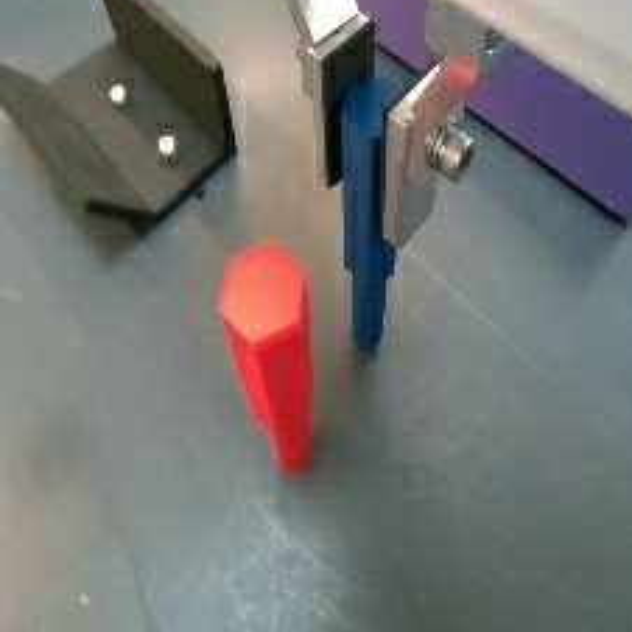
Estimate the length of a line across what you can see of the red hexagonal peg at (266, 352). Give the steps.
True size ≈ 5.8 cm
Opposite edges: (261, 244), (270, 434)
Size in pixels = √((270 − 261)² + (434 − 244)²) = 190 px
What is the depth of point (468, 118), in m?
0.284
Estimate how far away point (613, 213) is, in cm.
25.4
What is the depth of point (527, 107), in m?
0.253
